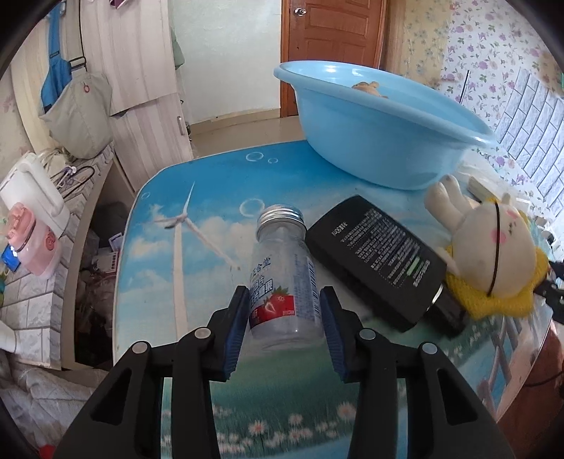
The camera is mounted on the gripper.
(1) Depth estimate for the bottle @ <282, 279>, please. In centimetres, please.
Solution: 10.2 cm
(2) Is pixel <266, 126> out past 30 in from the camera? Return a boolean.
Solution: True
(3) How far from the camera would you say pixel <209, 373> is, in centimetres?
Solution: 6.1 cm
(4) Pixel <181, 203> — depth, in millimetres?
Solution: 179 mm
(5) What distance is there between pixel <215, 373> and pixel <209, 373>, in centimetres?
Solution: 0.2 cm
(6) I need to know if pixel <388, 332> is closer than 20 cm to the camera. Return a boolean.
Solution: True
